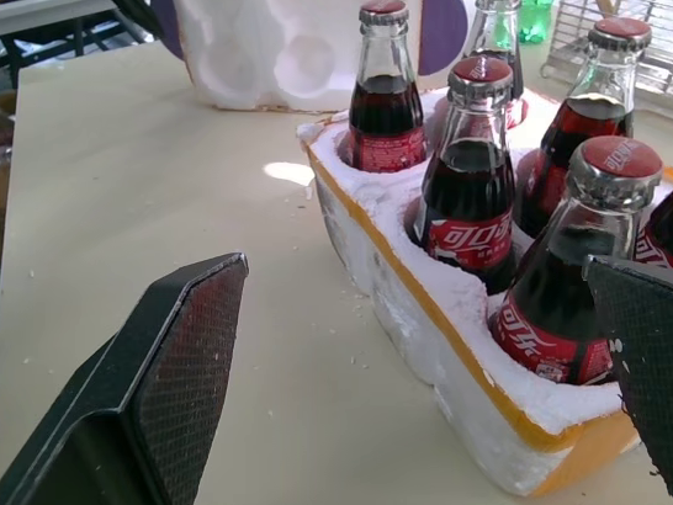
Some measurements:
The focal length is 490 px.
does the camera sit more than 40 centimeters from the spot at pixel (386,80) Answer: no
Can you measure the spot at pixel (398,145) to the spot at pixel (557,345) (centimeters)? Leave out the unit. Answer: 15.8
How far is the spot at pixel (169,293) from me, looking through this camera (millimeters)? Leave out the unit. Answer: 76
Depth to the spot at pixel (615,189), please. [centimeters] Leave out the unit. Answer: 15.1
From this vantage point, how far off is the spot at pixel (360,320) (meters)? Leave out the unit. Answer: 0.343
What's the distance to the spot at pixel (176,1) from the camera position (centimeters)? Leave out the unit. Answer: 49.9
